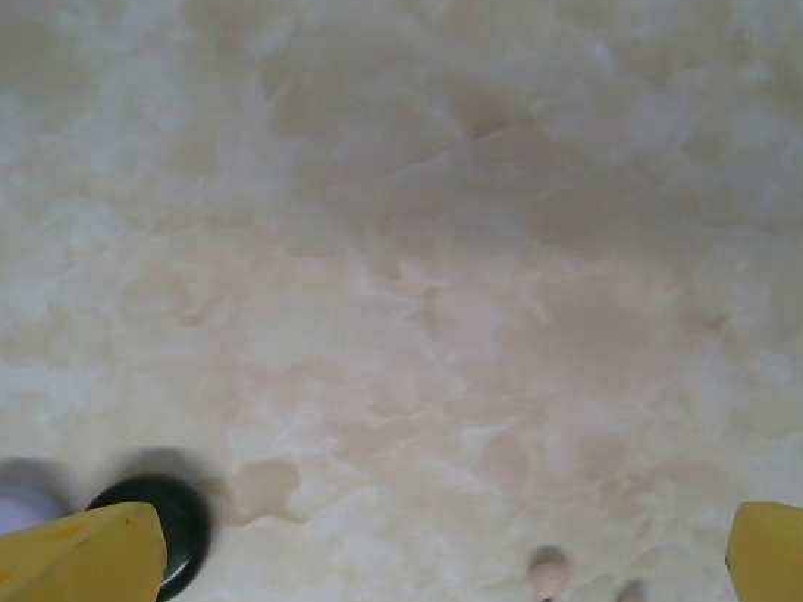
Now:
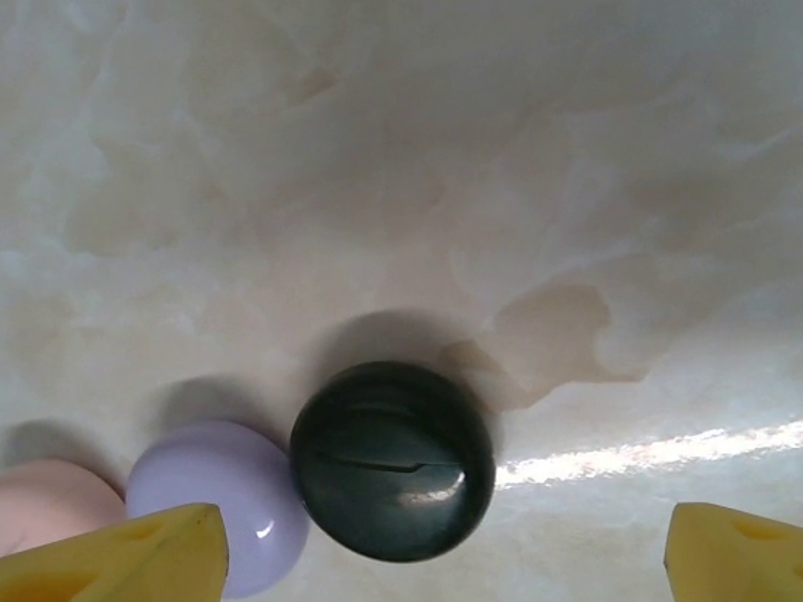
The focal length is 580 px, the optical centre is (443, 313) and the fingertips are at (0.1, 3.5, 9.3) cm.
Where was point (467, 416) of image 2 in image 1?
[202, 522]
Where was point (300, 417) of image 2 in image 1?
[93, 501]
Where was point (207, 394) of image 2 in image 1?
[31, 470]
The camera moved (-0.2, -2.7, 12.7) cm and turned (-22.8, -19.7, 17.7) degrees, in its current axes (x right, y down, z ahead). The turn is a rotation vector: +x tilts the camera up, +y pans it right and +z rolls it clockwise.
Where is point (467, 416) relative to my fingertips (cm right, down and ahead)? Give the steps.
Same point in image 1: (202, 522)
Lens distortion: small
Without the rotation = (202, 522) rotated by (22.8, 19.7, -17.7) degrees = (453, 305)
Shift in y = 305 - 416 = -111 px
Pixels from centre = 305 - 313 = -8 px
Depth = (focal length * move down - pixels from centre * move ahead) / shift = (580 * (-2.7) - (-8) * 12.7) / (-111) = (-1566 - (-101.6)) / (-111) = -1464.4 / (-111) = 13.2 cm
Right of the camera = (x - centre x) * depth / focal length = (467 - 443) * 13.2 / 580 = 0.5 cm
Down from the camera = (y - centre y) * depth / focal length = (416 - 313) * 13.2 / 580 = 2.3 cm
Offset = (right, down, depth) - fingertips = (0.5, 2.3, 13.2) - (0.1, 3.5, 9.3) = (0.4, -1.2, 3.9) cm
Between the fingers? no
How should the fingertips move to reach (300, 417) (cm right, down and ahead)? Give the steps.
Same point in image 1: (93, 501)
Lens distortion: small
Without the rotation = (93, 501) rotated by (22.8, 19.7, -17.7) degrees = (365, 310)
Shift in y = 310 - 417 = -107 px
Pixels from centre = 310 - 313 = -3 px
Depth = (focal length * move down - pixels from centre * move ahead) / shift = (580 * (-2.7) - (-3) * 12.7) / (-107) = (-1566 - (-38.1)) / (-107) = -1527.9 / (-107) = 14.3 cm
Right of the camera = (x - centre x) * depth / focal length = (300 - 443) * 14.3 / 580 = -3.5 cm
Down from the camera = (y - centre y) * depth / focal length = (417 - 313) * 14.3 / 580 = 2.6 cm
Offset = (right, down, depth) - fingertips = (-3.5, 2.6, 14.3) - (0.1, 3.5, 9.3) = (-3.6, -0.9, 5.0) cm
Between the fingers? no
